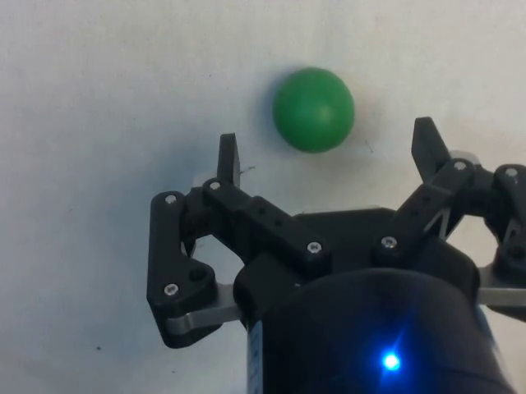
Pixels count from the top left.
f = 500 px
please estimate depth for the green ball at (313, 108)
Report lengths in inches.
9.8in
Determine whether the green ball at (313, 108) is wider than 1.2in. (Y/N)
Y
